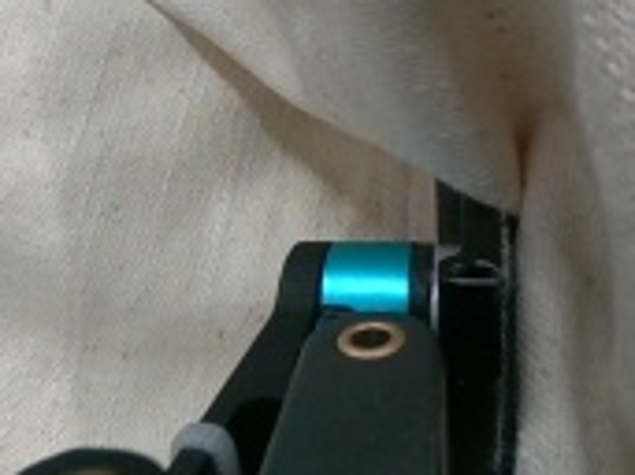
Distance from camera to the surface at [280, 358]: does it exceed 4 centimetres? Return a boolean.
True
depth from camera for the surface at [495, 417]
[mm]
Somewhere near 86 millimetres.
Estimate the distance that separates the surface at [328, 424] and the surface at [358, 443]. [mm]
approx 4 millimetres
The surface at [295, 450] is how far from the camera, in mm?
The depth is 62 millimetres.
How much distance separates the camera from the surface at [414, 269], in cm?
Its depth is about 8.9 centimetres.
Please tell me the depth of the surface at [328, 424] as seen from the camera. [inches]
I'd estimate 2.6 inches.
